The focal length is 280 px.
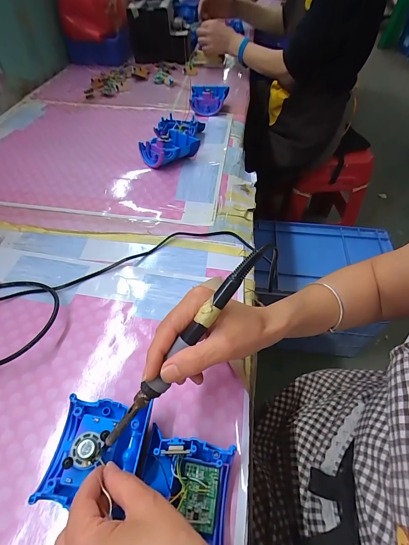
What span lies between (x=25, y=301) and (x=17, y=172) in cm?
29.4

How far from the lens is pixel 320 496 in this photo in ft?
1.057

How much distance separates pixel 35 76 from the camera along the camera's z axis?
843mm

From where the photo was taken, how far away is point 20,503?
24.6 centimetres

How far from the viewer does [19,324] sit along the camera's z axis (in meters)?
0.354

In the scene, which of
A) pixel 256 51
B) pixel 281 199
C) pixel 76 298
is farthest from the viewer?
pixel 281 199

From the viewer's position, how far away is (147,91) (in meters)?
0.759

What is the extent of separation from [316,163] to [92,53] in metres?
0.819

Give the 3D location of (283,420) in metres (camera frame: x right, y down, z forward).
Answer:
(0.127, 0.237, 0.446)

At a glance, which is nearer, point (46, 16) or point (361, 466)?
point (361, 466)

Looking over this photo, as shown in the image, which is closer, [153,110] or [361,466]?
[361,466]

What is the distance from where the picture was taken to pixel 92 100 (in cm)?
73.0

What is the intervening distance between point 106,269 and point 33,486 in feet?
0.810

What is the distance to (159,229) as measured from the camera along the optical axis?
0.461 metres

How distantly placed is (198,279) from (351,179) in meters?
0.996

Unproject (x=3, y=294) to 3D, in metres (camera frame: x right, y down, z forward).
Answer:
(-0.269, 0.029, 0.374)

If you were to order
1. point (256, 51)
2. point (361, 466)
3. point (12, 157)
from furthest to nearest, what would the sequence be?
point (256, 51) > point (12, 157) > point (361, 466)

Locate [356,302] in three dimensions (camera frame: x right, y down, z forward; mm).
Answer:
(187, 37, 344)

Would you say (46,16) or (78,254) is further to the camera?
(46,16)

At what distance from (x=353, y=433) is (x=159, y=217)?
41.5cm

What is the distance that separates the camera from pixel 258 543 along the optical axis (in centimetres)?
34.8

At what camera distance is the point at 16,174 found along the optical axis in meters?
0.520

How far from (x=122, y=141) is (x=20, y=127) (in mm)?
235
